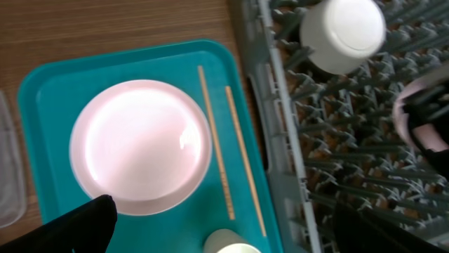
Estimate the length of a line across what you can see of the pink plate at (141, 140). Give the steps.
Physical size ≈ 18.6 cm
Opposite edges: (80, 114), (202, 179)
Apparent size = √((202 − 80)² + (179 − 114)²) = 138 px
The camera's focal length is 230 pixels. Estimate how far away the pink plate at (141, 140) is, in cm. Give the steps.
Distance = focal length × physical size / apparent size = 230 × 18.6 / 138 = 31.0 cm
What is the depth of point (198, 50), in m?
0.358
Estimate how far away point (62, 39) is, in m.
0.329
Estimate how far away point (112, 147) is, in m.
0.320
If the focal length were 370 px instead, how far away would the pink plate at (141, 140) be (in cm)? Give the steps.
Distance = focal length × physical size / apparent size = 370 × 18.6 / 138 = 49.9 cm
